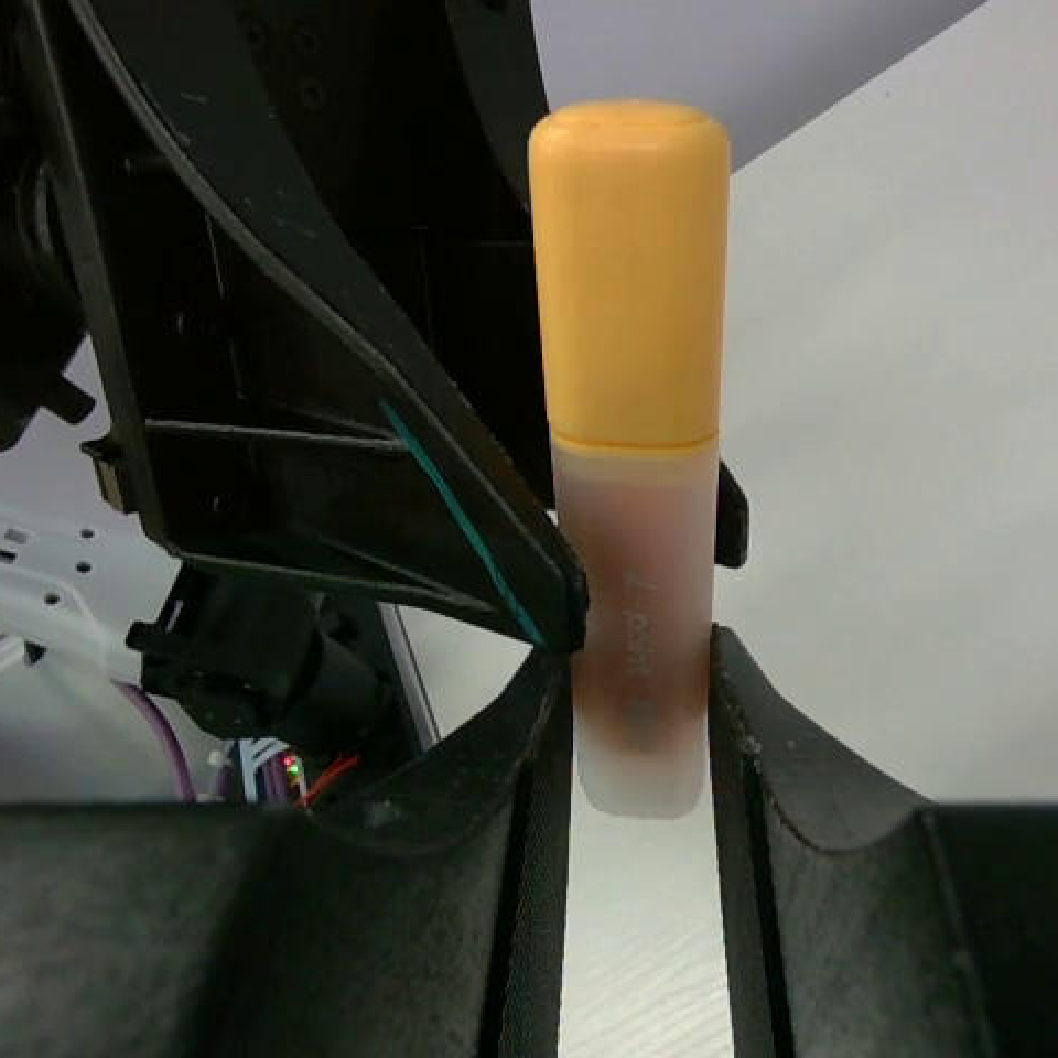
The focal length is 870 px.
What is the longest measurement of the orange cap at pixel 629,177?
1.6 inches
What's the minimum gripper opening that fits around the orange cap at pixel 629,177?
0.9 inches
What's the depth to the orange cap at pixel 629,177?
3.8 inches
